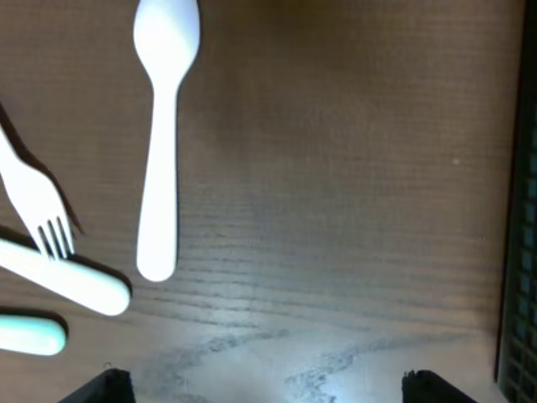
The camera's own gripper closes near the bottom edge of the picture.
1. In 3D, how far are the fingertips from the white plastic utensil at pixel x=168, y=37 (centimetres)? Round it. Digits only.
19
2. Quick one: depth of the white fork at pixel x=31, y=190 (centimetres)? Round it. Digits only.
23
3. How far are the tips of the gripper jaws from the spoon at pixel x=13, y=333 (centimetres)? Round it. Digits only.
21
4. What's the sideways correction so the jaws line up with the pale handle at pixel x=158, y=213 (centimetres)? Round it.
6 left
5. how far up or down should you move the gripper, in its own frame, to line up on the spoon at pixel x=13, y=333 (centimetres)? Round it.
9 down
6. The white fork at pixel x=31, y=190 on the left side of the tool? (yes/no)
yes
